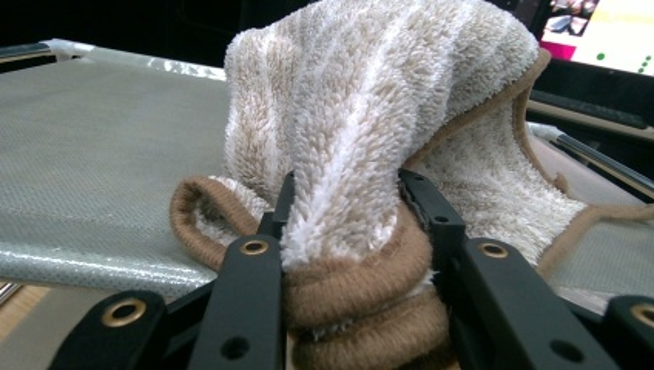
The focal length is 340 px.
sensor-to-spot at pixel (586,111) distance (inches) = 44
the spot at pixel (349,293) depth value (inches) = 3
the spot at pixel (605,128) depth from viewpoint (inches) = 38
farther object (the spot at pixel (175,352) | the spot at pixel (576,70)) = spot at pixel (576,70)
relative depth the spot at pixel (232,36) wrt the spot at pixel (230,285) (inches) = 53
